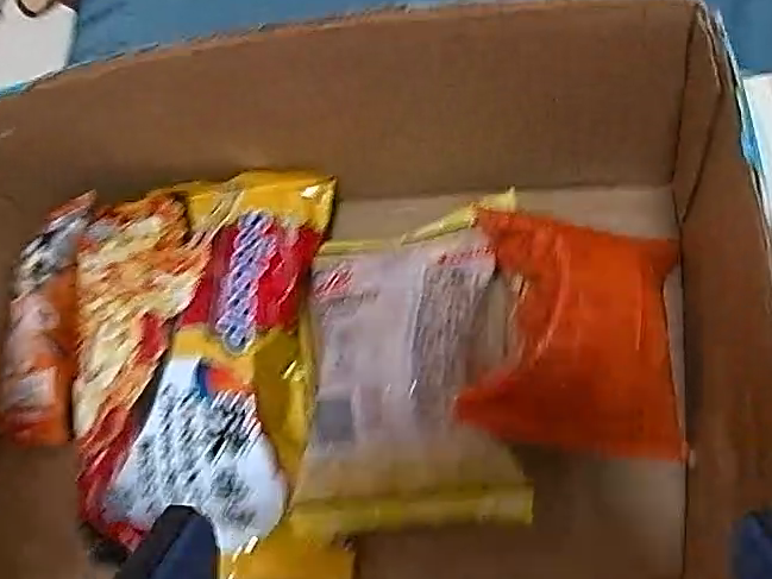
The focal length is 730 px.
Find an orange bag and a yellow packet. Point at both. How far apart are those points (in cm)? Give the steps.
Orange bag: pixel (585, 343), depth ~ 22.6 cm
Yellow packet: pixel (252, 366), depth ~ 23.9 cm
Gap across the image ~ 11.0 cm
Depth gap = 23.9 - 22.6 = 1.3 cm
Straight-line distance = sqrt(gap across the image**2 + depth gap**2) = sqrt(11.0**2 + 1.3**2) = 11.1 cm
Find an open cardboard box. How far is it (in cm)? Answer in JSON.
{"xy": [728, 343], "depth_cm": 19.6}
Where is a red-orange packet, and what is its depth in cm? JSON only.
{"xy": [133, 319], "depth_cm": 25.4}
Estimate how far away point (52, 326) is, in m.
0.281
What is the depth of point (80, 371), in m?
0.254
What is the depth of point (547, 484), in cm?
25.6
